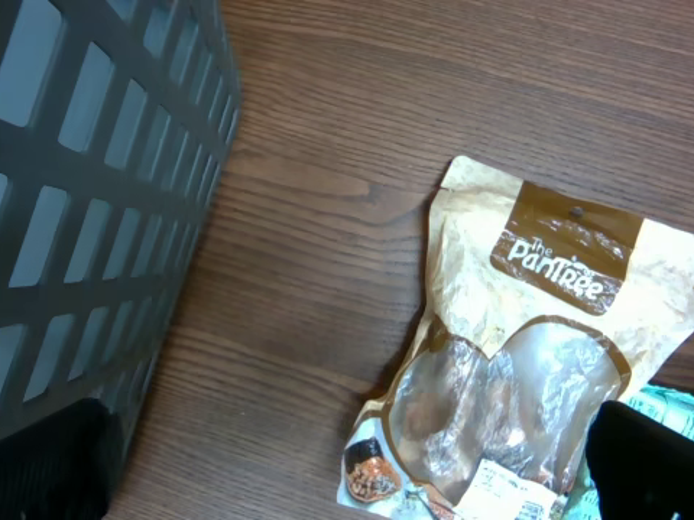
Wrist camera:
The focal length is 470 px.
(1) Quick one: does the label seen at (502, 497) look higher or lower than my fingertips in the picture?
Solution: lower
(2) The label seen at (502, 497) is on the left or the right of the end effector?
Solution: right
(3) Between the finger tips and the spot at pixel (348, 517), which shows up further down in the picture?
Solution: the spot at pixel (348, 517)
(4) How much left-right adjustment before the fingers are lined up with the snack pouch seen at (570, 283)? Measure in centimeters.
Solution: right 12.9
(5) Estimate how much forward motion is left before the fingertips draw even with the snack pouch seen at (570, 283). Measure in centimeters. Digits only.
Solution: 15.7
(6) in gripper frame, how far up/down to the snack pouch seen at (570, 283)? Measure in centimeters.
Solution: down 5.3
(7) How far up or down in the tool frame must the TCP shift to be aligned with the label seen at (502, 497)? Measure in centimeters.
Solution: down 16.3
